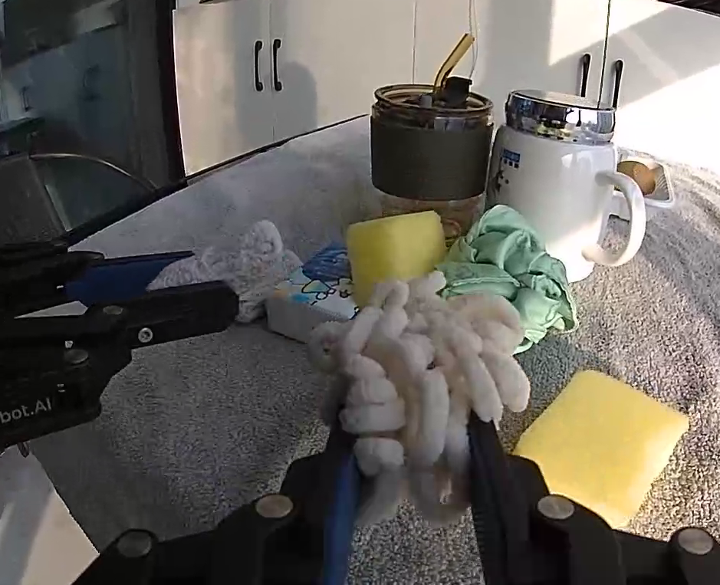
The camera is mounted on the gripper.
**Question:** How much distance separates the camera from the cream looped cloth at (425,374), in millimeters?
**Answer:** about 109 millimeters

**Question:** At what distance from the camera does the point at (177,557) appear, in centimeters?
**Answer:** about 6.7 centimeters

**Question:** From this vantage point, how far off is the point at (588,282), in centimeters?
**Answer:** about 29.9 centimeters

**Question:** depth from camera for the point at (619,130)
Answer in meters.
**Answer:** about 0.747 meters

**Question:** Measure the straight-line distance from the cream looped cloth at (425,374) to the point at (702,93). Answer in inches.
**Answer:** about 34.5 inches

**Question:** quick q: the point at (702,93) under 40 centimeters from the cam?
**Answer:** no

